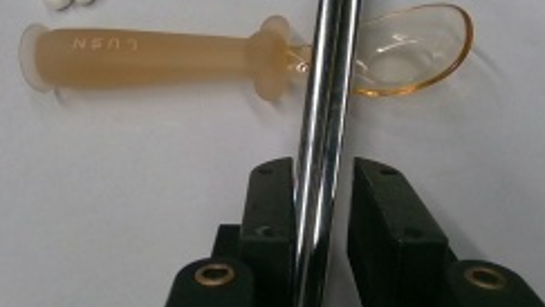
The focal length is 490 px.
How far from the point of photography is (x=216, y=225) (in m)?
0.133

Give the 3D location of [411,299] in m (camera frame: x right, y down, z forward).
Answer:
(0.021, 0.022, 0.073)

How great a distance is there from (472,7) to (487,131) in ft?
0.138

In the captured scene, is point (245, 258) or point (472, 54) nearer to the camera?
point (245, 258)

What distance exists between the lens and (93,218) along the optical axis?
0.140 metres

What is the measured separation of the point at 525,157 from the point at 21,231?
0.143m

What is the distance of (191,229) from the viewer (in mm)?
134

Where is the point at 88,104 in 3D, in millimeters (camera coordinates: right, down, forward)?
(-59, -16, 157)

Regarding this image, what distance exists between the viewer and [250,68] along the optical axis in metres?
0.142

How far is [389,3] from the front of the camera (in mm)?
155

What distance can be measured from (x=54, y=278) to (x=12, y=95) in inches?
2.64

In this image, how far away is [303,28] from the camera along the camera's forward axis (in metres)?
0.156

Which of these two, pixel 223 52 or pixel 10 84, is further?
pixel 10 84

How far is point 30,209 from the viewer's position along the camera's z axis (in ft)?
0.473

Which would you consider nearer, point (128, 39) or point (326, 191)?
point (326, 191)

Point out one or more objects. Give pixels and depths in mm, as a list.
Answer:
- metal chopsticks (326, 61): 139 mm
- amber spoon (146, 57): 145 mm

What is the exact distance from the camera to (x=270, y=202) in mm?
88
